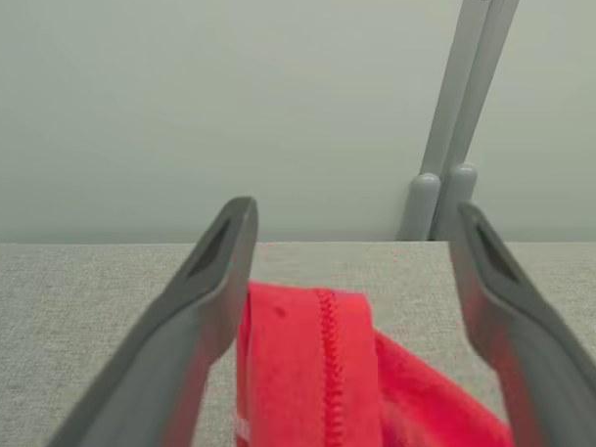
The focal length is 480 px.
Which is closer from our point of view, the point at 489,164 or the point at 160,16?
the point at 160,16

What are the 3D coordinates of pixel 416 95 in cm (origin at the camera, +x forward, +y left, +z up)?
(53.5, -13.5, 14.8)

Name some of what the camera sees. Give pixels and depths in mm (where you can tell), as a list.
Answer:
- grey post (486, 32): 501 mm
- red hem (310, 403)

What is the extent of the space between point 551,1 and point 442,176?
24.1 centimetres

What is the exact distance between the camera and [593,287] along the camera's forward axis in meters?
0.297

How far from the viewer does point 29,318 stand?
0.259m

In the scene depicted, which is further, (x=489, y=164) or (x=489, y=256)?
(x=489, y=164)

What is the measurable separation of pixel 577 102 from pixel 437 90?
0.634ft

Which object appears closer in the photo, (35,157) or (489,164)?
(35,157)

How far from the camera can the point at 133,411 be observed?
0.064 meters

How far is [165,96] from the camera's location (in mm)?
513

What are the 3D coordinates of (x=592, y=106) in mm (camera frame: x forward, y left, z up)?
(574, -373, 149)

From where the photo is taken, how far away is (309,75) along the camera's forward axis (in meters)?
0.509

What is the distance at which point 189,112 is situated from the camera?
1.733 feet

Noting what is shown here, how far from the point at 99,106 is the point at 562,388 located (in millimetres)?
536

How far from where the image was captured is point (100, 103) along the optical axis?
20.19 inches

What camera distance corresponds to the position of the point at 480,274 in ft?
0.259
